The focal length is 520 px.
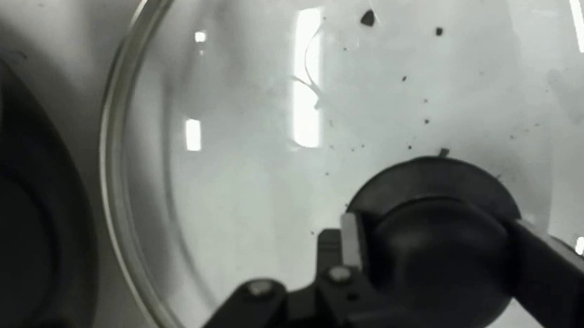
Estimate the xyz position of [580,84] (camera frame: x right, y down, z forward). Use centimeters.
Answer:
(11.0, -3.1, 19.1)

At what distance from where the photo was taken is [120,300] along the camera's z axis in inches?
11.01

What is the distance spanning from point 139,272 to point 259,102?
3.39 inches

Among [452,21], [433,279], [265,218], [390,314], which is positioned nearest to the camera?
[390,314]

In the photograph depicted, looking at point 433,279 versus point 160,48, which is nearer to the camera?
point 433,279

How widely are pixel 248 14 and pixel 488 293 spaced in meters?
0.142

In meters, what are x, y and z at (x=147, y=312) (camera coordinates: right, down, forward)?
(-0.059, 0.061, 0.215)

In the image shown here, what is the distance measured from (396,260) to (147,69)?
0.478 ft

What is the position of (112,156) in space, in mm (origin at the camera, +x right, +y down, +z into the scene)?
(-68, -3, 206)

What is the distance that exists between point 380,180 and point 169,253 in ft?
0.447

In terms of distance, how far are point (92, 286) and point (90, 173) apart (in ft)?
0.175

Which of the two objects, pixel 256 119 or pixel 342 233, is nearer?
pixel 342 233

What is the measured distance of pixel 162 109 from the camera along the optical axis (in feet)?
0.781

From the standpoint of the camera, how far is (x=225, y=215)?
0.248 metres

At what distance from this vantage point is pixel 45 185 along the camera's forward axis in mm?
210

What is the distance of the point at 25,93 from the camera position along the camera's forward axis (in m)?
0.219

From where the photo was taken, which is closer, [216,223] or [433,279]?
[433,279]

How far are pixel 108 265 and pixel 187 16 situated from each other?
0.135 meters

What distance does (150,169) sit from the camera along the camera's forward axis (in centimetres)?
25.0

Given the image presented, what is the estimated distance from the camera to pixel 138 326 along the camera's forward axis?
11.15 inches

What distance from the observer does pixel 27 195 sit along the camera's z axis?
0.199 metres

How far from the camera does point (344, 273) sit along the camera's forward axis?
12.3 cm

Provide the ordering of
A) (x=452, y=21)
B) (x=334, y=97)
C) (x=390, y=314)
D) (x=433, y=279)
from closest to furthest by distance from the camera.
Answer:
(x=390, y=314) → (x=433, y=279) → (x=452, y=21) → (x=334, y=97)
